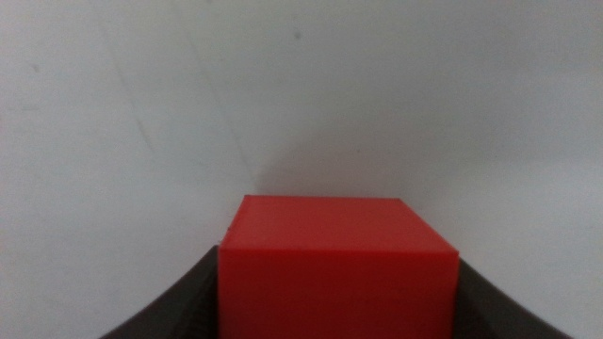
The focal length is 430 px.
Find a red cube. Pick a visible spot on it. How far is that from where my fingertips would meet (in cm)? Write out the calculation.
Where the fingertips would meet: pixel (325, 282), depth ≈ 11.9 cm
Red cube: pixel (337, 267), depth ≈ 9.7 cm
Ahead = object depth - fingertip depth = 9.7 - 11.9 = -2.2 cm
Right of the fingertips ≈ 0.2 cm
Down from the fingertips ≈ -0.9 cm
Total distance = √(ahead² + right² + down²) = √((-2.2)² + 0.2² + (-0.9)²) = 2.4 cm
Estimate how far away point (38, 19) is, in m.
0.133
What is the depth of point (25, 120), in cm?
13.5
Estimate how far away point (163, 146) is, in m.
0.139
